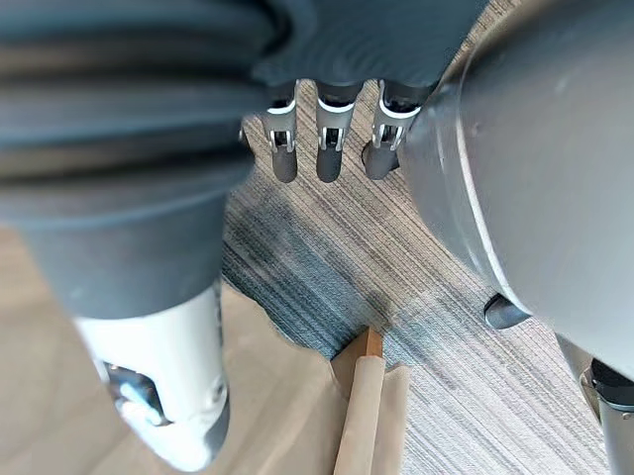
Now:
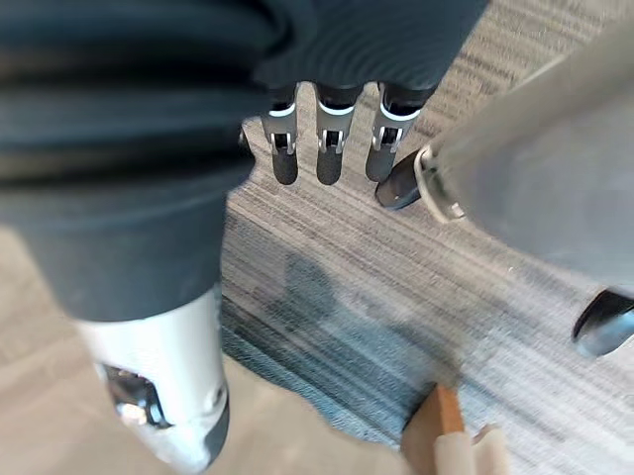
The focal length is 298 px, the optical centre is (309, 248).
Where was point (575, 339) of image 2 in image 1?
[484, 313]
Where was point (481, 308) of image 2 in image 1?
[421, 273]
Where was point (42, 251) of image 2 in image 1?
on the gripper
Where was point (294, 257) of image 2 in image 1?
[271, 192]
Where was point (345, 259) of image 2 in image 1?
[318, 205]
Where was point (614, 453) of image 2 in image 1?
[490, 407]
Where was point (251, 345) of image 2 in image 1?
hidden
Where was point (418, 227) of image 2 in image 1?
[389, 192]
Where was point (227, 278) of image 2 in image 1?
hidden
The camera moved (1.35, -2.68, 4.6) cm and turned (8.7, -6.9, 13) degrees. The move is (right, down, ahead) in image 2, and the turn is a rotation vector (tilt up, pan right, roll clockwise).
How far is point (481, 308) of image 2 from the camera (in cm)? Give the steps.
Same point in image 1: (421, 273)
Lens distortion: small
Without the rotation = (421, 273) rotated by (-8.7, 6.9, -13) degrees = (475, 289)
Shift in y = 289 - 308 = -19 px
Pixels from centre = 289 - 248 = 41 px
Depth = (focal length * move down - pixels from centre * move ahead) / shift = (298 * (-2.68) - 41 * 4.6) / (-19) = (-798.64 - 188.6) / (-19) = -987.24 / (-19) = 52.0 cm
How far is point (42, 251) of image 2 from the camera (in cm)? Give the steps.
Same point in image 1: it moves with the camera, so can't triangulate
Depth ≈ 5.3 cm
